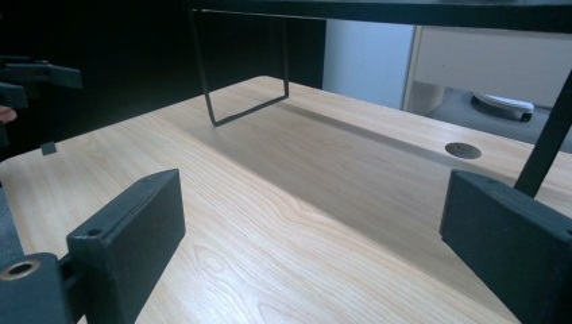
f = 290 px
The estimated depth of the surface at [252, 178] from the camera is 477 mm.
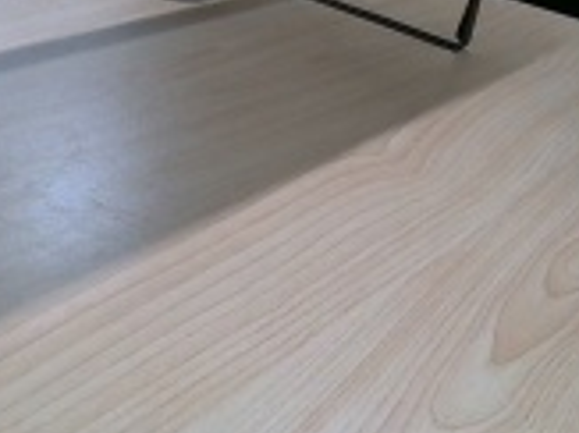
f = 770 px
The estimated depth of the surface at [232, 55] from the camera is 602 mm.
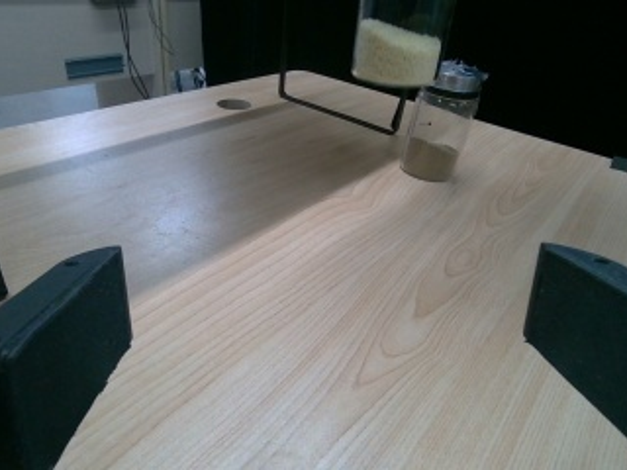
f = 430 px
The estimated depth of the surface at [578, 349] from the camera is 90 mm.
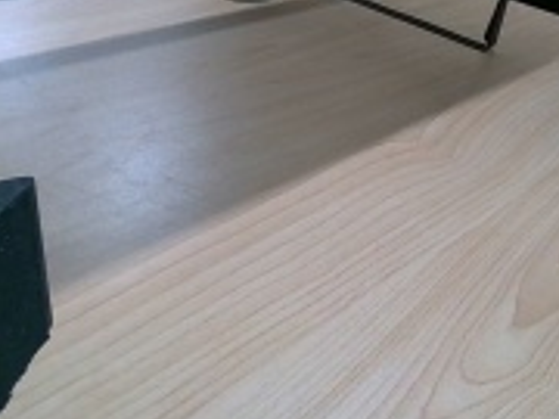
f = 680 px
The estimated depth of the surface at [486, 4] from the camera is 792 mm.
